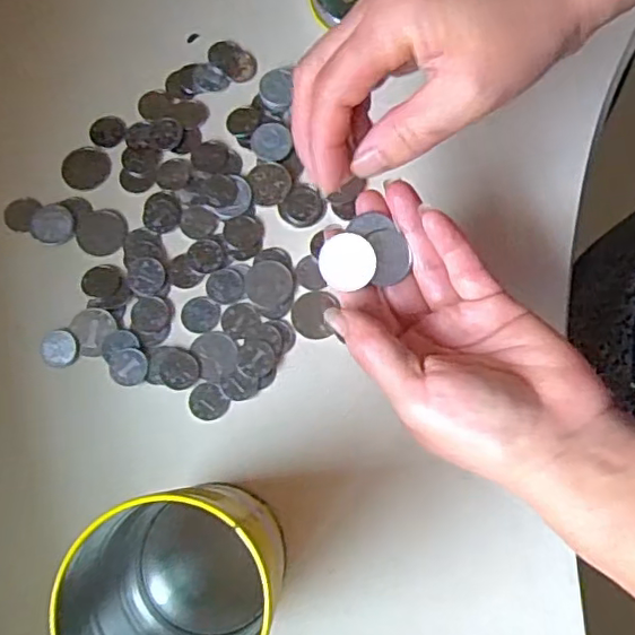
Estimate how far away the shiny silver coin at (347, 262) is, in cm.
27.5
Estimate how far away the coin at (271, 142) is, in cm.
34.3
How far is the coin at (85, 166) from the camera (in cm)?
34.2
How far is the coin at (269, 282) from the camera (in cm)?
32.7
